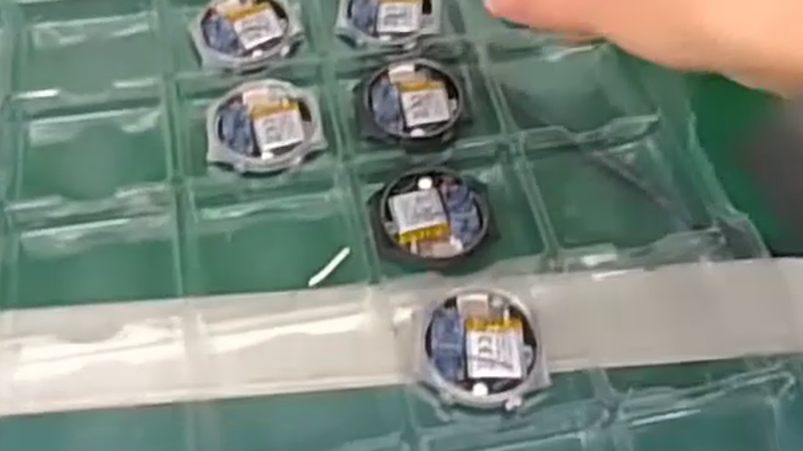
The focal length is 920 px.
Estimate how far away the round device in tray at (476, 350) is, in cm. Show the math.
Edge pixels: (419, 351), (542, 351)
Physical size ~ 4.6 cm
Apparent size = 542 - 419 = 123 px
Distance = focal length * physical size / apparent size = 920 * 4.6 / 123 = 34.4 cm
